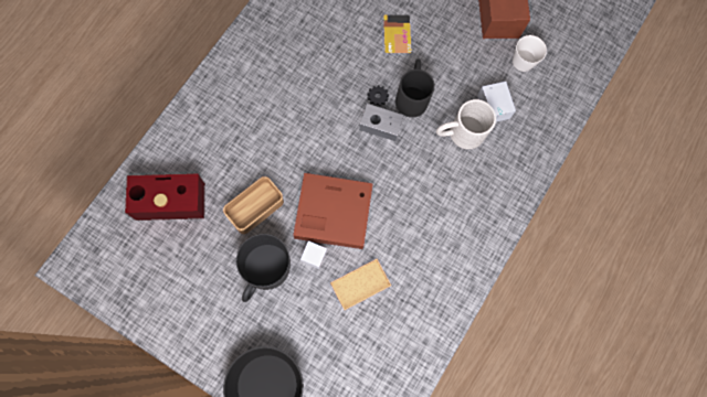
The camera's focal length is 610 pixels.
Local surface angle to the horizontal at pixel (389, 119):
0 degrees
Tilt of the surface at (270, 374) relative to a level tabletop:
0 degrees
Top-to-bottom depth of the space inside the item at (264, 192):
1.4 inches
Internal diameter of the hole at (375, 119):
0.8 inches
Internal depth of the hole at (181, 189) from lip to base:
1.2 inches
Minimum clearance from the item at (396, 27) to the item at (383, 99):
3.0 inches
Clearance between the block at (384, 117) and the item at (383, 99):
0.5 inches
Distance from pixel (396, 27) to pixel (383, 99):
6.6 inches
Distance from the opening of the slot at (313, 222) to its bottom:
0.3 inches
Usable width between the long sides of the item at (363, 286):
2.1 inches
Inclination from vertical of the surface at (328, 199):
90 degrees
